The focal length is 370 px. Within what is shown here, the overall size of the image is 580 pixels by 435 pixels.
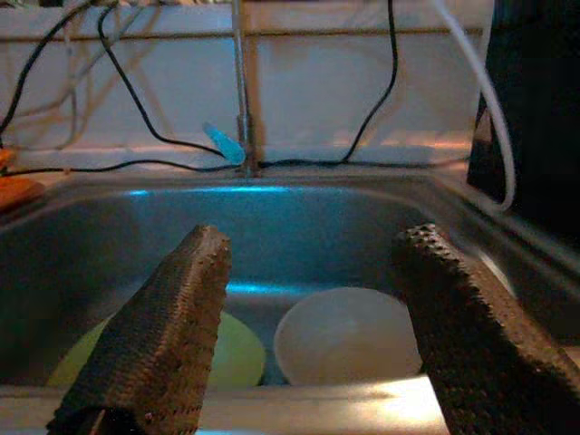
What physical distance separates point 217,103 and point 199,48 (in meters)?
0.079

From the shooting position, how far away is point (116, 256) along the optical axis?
50.2 centimetres

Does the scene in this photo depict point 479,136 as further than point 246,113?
No

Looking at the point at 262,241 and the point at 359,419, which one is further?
the point at 262,241

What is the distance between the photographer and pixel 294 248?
519mm

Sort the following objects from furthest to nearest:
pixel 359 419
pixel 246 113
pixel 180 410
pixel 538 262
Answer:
pixel 246 113 → pixel 538 262 → pixel 359 419 → pixel 180 410

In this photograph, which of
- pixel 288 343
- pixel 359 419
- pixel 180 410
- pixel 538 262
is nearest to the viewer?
pixel 180 410

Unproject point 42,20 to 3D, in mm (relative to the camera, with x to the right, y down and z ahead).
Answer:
(-343, -260, 494)

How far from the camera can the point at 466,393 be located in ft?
0.225

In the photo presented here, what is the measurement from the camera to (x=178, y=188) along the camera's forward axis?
510 mm

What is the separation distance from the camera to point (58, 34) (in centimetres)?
49.6

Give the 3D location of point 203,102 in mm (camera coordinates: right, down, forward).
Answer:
(-134, -162, 544)

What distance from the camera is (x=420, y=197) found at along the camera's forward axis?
0.455 metres

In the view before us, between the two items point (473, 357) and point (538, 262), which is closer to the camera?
point (473, 357)

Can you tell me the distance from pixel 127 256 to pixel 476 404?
51.8 cm

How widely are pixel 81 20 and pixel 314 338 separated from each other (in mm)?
523

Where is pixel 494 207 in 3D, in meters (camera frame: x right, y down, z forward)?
(0.222, -0.004, 0.399)

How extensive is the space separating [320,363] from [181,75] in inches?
17.15

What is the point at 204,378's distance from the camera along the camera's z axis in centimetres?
7.7

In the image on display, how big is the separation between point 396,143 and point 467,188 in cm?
14.8

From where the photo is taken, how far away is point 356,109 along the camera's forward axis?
55.4 centimetres

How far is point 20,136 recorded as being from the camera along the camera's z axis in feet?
1.882

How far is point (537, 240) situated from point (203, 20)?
47.7 cm
